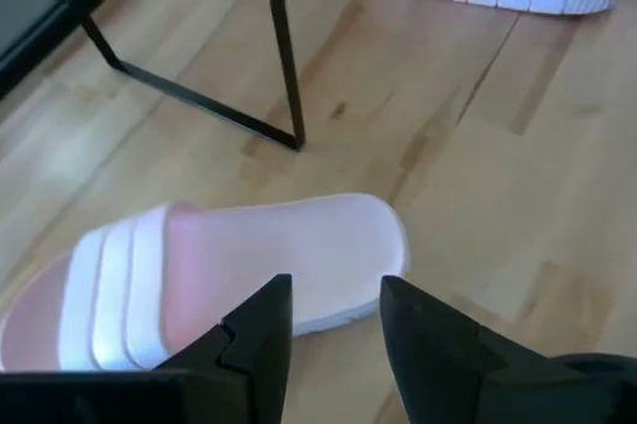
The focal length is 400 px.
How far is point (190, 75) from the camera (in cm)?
34.1
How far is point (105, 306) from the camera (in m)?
0.219
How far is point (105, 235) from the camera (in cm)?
24.1
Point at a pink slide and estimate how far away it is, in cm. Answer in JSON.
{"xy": [158, 272], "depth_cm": 21.7}
